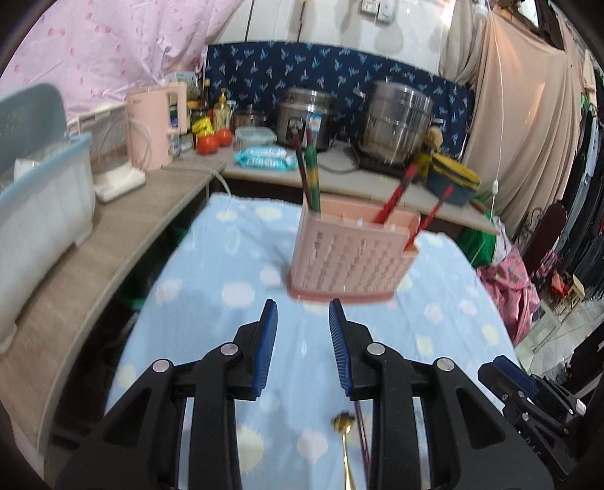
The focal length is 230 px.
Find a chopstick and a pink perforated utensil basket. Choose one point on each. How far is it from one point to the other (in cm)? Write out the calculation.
Chopstick: at (429, 218), depth ≈ 33.2 cm
Pink perforated utensil basket: at (344, 257), depth ≈ 30.3 cm
Gap in the image plane ≈ 15.8 cm
Depth gap = 33.2 - 30.3 = 2.9 cm
Distance = √(gap in the image plane² + depth gap²) = √(15.8² + 2.9²) = 16.1 cm
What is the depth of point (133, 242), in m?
0.314
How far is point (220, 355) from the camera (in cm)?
7.3
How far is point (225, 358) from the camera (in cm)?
7.2
